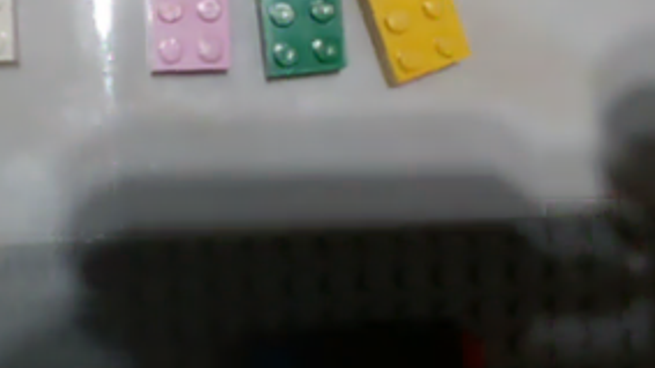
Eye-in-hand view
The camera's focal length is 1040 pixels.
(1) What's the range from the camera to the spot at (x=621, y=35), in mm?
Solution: 232mm
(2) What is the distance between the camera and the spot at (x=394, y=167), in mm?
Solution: 226mm
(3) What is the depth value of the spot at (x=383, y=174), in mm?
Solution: 225mm
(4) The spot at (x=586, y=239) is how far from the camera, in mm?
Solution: 233mm
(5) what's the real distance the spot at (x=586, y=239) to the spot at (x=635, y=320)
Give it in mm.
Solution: 21mm
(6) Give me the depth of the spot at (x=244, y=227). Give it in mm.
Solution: 221mm
